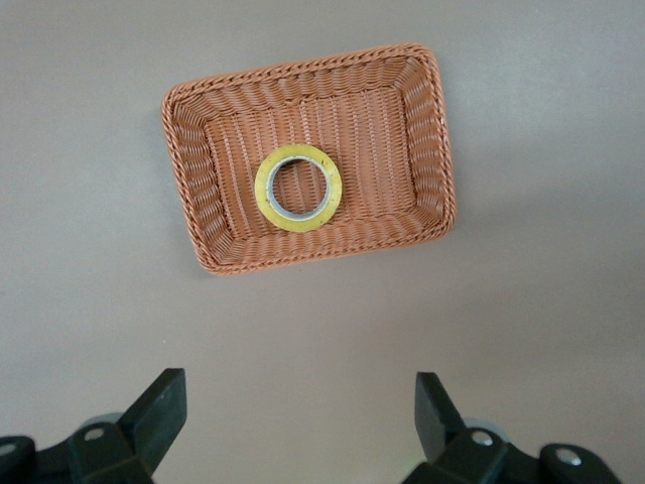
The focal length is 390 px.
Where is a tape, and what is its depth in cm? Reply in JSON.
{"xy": [297, 190], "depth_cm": 55.4}
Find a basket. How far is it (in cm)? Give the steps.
Location: (190, 170)
Endpoints: (177, 184), (448, 137)
Span in pixels = √((448 − 177)² + (184 − 137)²) = 275 px
Real span ≈ 34.7 cm
Depth = focal length × real span ÷ span in pixels = 390 × 34.7 ÷ 275 = 49.2 cm
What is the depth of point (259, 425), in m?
0.62
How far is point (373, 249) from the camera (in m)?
0.52
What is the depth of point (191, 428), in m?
0.62
